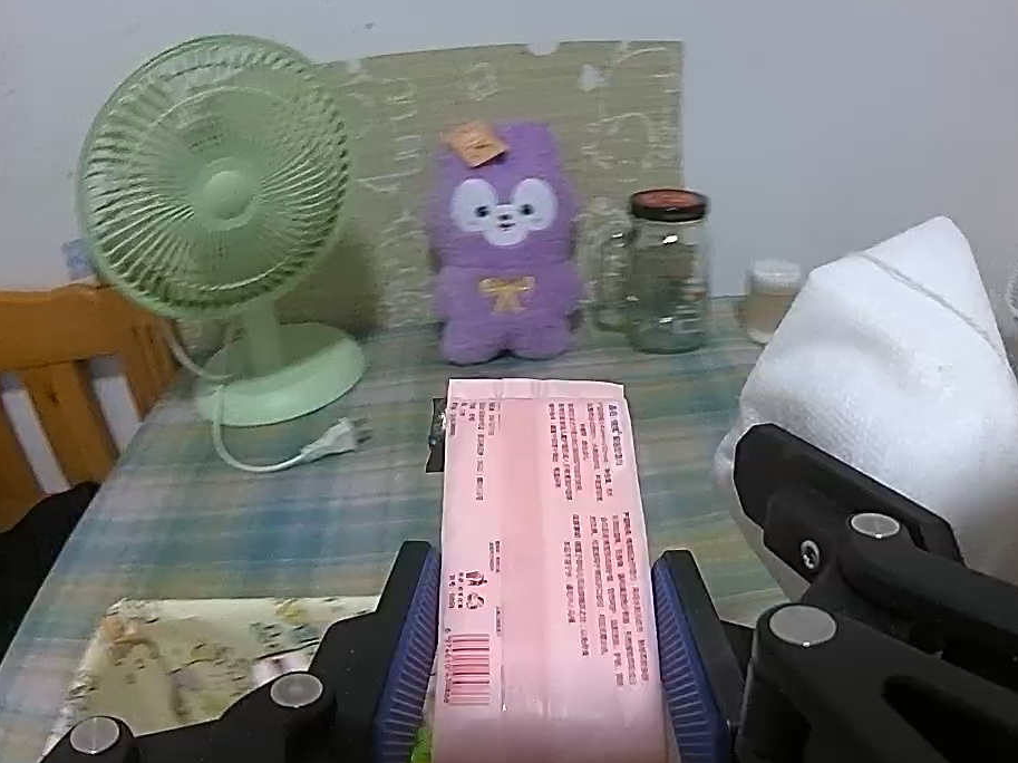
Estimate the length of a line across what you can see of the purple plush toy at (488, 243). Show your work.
True span ≈ 12.7 cm
Opposite edges: (434, 247), (573, 237)
Apparent span = √((573 − 434)² + (247 − 237)²) = 139 px
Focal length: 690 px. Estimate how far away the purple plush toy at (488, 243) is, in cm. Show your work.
Depth = focal length × true span ÷ apparent span = 690 × 12.7 ÷ 139 = 63.0 cm
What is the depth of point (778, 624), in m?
0.067
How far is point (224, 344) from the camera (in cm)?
67.9
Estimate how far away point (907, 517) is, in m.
0.087
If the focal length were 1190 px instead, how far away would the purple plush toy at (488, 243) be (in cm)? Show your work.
Depth = focal length × true span ÷ apparent span = 1190 × 12.7 ÷ 139 = 108.7 cm
